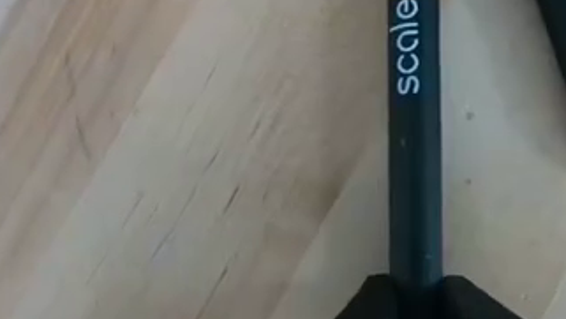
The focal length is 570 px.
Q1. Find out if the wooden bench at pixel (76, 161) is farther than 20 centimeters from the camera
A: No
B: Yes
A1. A

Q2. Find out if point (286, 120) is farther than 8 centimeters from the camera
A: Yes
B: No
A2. A

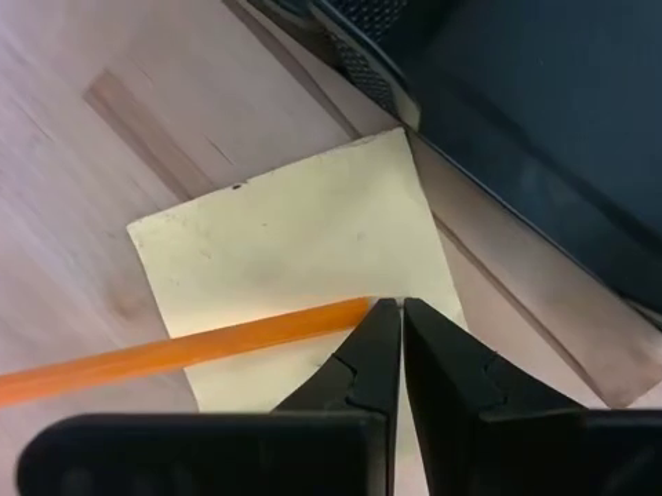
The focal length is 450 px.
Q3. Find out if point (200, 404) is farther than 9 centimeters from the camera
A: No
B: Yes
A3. B

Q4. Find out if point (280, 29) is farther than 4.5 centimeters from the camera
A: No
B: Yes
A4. B

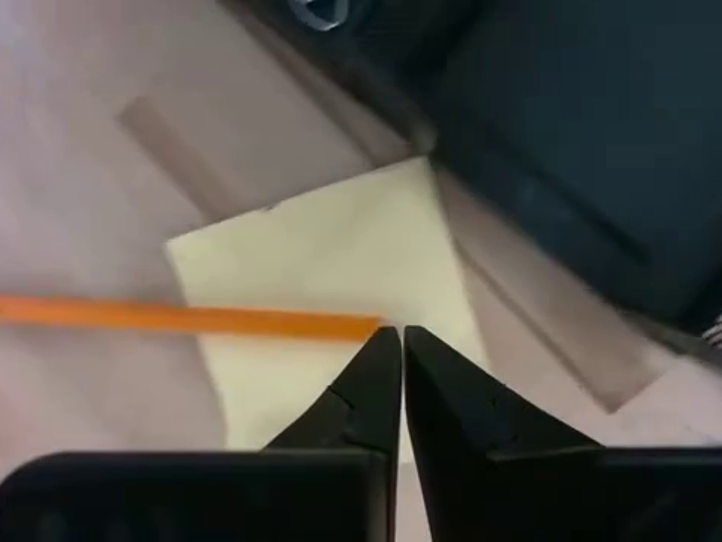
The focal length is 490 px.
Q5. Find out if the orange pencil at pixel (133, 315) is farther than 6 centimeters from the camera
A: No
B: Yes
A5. B

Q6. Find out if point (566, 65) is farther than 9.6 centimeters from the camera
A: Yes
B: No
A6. A

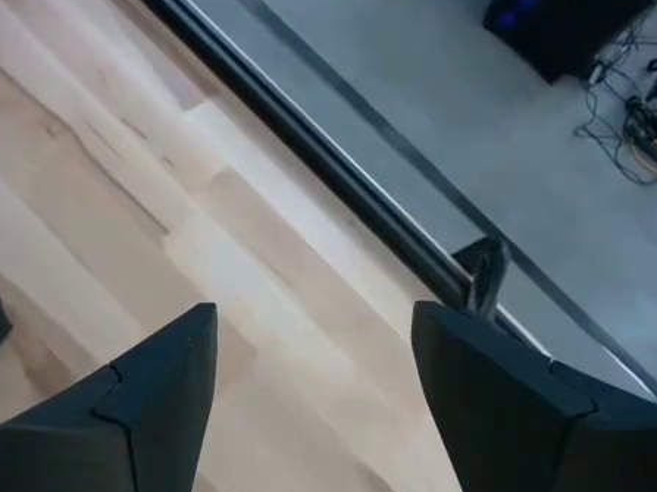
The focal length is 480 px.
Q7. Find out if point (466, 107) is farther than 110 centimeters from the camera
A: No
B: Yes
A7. B

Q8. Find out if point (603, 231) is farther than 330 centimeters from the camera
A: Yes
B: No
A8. B

